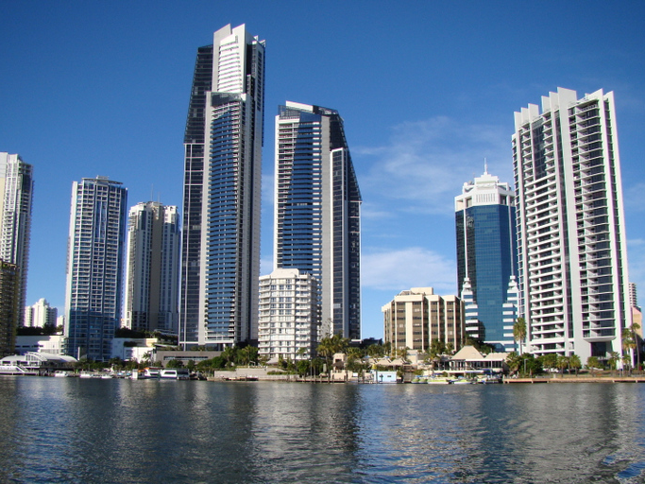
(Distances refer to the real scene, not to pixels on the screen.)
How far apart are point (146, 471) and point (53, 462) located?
790 centimetres

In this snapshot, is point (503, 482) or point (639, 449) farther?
point (639, 449)

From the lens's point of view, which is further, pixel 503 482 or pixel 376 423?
pixel 376 423

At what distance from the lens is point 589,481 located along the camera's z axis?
126 ft

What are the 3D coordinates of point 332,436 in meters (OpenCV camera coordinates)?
(0.94, 17.82, 56.75)

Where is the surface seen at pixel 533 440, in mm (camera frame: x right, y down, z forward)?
(17977, 17015, 53308)

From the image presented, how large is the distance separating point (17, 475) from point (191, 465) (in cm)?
1103

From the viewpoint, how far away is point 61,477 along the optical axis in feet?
127

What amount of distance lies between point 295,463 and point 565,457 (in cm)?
1978

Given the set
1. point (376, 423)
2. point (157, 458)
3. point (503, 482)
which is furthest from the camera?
point (376, 423)

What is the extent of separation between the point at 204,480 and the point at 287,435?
19.9m

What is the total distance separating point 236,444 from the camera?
169ft

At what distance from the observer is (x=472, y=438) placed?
55543 millimetres

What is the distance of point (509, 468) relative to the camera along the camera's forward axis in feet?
138

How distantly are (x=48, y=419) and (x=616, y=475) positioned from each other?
5868 centimetres

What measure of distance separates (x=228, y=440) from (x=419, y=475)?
2033cm

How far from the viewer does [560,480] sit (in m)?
38.4

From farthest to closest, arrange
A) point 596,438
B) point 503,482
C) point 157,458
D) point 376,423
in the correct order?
point 376,423, point 596,438, point 157,458, point 503,482

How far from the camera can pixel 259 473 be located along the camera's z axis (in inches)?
1582

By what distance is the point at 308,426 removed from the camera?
64.1m

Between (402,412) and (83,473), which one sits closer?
(83,473)

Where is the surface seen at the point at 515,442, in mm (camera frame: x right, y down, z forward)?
(16211, 16932, 52516)

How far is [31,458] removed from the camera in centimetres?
4462
